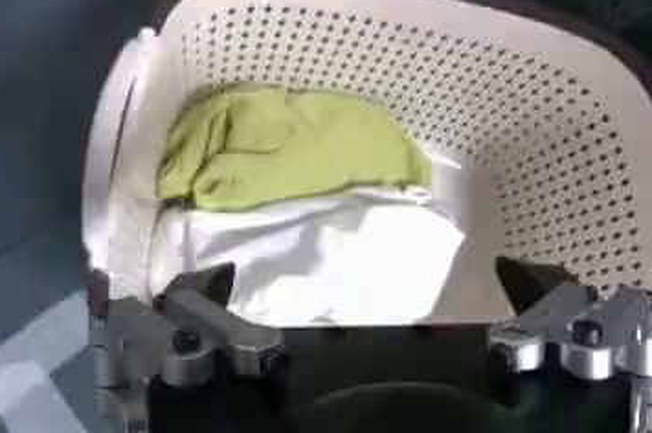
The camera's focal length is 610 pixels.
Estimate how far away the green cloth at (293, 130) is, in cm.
50.0
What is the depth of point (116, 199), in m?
0.314
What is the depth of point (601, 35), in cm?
43.9
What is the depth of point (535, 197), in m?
0.534
